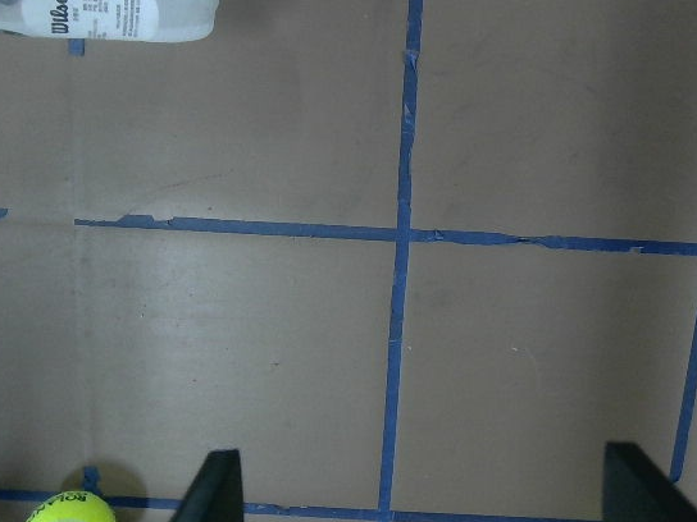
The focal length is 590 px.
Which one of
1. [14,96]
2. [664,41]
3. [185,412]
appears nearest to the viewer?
[664,41]

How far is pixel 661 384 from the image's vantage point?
0.466m

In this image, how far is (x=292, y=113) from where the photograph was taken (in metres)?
0.435

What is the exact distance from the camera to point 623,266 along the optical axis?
1.464ft

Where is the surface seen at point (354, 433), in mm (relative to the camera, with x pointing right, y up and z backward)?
(5, -141, -489)

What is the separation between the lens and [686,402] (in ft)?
1.536

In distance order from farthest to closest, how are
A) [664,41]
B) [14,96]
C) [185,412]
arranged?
[185,412] → [14,96] → [664,41]

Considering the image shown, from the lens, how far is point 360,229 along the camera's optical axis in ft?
1.481

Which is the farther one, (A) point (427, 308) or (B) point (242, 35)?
(A) point (427, 308)

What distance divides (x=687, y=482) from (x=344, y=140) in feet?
1.310

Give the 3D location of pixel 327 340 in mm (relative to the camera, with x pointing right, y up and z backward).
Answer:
(-16, -63, -472)

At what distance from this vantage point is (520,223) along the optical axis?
0.443 metres

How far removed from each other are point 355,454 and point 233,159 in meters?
0.257

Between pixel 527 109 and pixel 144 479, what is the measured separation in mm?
428

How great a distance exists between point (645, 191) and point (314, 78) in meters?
0.261

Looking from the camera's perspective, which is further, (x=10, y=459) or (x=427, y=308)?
(x=10, y=459)

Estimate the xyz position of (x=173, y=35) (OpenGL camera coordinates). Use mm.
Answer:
(-107, 139, -365)

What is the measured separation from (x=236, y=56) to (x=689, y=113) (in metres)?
0.334

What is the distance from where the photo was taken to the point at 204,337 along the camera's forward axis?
18.77 inches

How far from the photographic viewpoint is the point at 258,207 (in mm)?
452

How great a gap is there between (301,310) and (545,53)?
0.868 ft

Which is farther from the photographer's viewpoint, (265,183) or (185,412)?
(185,412)

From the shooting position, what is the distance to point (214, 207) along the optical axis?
17.86 inches
